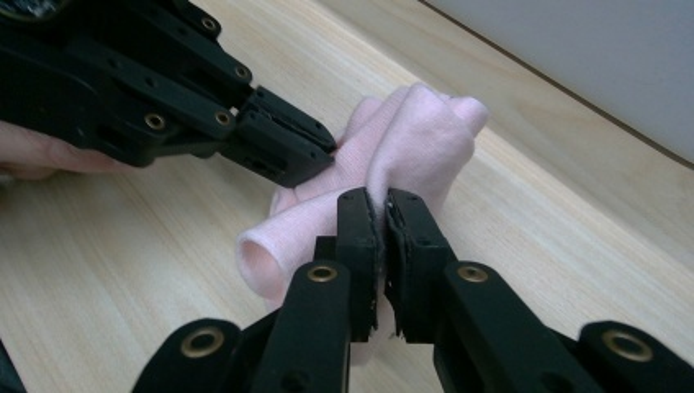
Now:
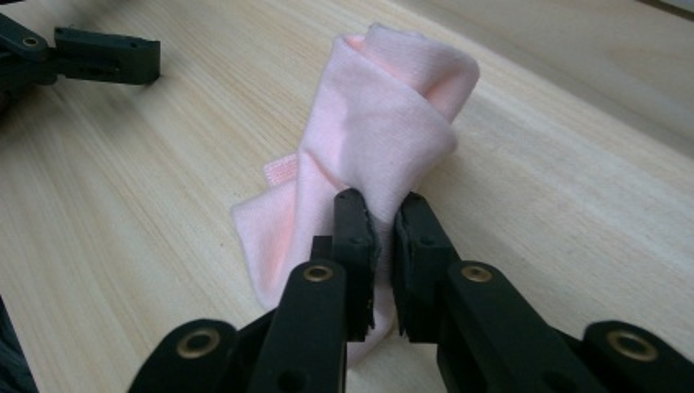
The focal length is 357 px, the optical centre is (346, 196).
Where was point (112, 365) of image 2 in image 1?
[95, 326]
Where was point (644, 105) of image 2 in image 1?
[538, 145]
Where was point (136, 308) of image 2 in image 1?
[123, 276]
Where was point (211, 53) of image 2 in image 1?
hidden
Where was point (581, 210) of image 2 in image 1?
[496, 212]
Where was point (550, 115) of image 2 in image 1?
[479, 144]
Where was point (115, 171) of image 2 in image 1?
hidden
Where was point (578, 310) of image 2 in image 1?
hidden
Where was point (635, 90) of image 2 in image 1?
[533, 134]
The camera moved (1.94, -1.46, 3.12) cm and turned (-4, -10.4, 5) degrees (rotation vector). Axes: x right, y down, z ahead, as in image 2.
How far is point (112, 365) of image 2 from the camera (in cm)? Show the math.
Match in image 1: (95, 326)
Lens distortion: small
With the camera's turn undone = (95, 326) rotated by (4, 10.4, -5) degrees = (195, 304)
Parallax in x = 195 - 112 = 83 px
Pixels from centre = 195 - 346 = -151 px
Depth = (focal length * move right - pixels from centre * move ahead) / parallax = (357 * 1.94 - (-151) * 3.12) / 83 = (692.58 - (-471.12)) / 83 = 1163.7 / 83 = 14.0 cm
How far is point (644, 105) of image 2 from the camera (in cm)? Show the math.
Match in image 1: (538, 145)
Lens distortion: small
With the camera's turn undone = (538, 145) rotated by (4, 10.4, -5) degrees = (628, 89)
Parallax in x = 628 - 644 = -16 px
Pixels from centre = 628 - 346 = 282 px
Depth = (focal length * move right - pixels from centre * move ahead) / parallax = (357 * 1.94 - 282 * 3.12) / (-16) = (692.58 - 879.84) / (-16) = -187.26 / (-16) = 11.7 cm
